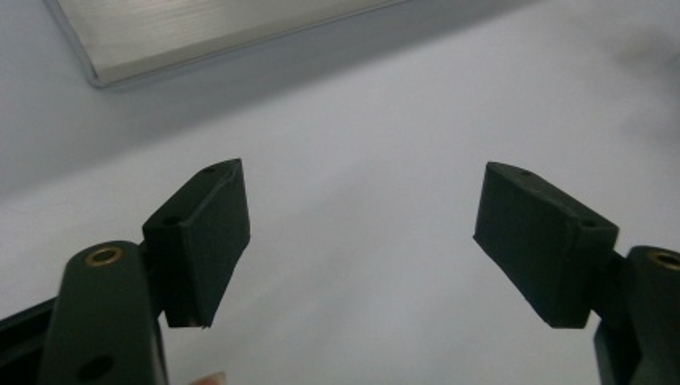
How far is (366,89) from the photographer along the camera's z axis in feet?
0.755

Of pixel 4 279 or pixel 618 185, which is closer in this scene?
pixel 4 279

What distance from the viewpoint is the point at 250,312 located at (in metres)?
0.151

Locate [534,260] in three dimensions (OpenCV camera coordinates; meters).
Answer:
(0.047, 0.017, 0.084)

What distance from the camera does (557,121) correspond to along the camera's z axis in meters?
0.254

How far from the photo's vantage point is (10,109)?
0.562 ft

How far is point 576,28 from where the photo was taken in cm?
32.3

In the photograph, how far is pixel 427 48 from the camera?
0.263m

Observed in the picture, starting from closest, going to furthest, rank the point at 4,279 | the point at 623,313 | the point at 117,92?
the point at 623,313, the point at 4,279, the point at 117,92

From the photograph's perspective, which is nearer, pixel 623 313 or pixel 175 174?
pixel 623 313

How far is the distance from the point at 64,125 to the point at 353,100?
157 millimetres

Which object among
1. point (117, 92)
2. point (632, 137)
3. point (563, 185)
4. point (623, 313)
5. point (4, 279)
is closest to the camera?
point (623, 313)

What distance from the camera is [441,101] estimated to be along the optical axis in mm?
239

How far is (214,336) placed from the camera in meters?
0.143

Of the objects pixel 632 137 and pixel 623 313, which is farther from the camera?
pixel 632 137

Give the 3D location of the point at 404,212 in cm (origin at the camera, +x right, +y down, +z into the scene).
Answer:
(3.5, 1.1, 19.0)

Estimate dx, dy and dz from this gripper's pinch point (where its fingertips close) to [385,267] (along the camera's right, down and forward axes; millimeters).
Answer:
(18, 42, 66)

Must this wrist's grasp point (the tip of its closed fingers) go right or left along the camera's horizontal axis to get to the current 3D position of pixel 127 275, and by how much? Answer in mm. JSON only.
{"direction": "left", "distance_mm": 45}

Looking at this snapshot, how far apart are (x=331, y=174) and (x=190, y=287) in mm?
124

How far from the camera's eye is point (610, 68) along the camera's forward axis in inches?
11.90

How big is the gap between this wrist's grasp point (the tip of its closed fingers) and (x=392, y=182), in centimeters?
9.4

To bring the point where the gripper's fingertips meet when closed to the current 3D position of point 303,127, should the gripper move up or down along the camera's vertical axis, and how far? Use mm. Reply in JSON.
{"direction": "up", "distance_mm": 34}

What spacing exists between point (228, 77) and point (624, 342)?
0.213 meters

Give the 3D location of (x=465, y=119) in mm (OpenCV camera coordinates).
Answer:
(85, -50, 236)

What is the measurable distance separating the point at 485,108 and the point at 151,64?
0.214 m

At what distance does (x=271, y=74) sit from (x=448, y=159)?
0.401ft

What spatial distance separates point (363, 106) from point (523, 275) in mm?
157
